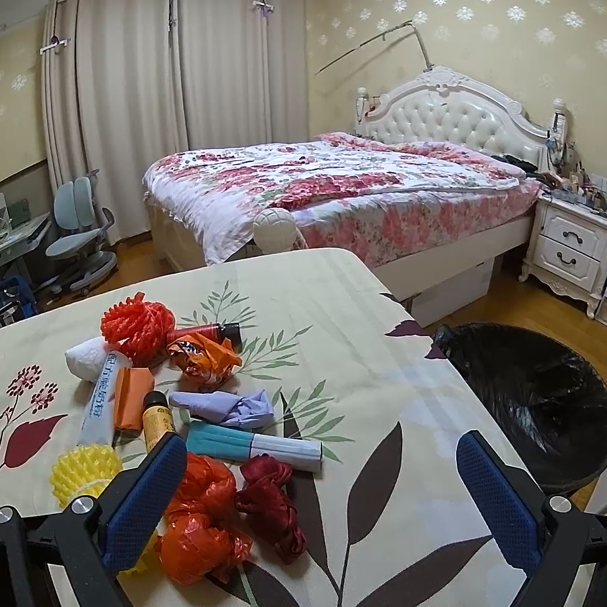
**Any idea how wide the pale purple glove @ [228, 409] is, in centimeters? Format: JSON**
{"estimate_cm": 2.3}

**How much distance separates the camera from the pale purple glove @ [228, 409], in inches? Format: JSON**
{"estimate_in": 8.4}

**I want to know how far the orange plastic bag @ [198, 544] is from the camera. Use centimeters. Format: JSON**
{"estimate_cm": 12.8}

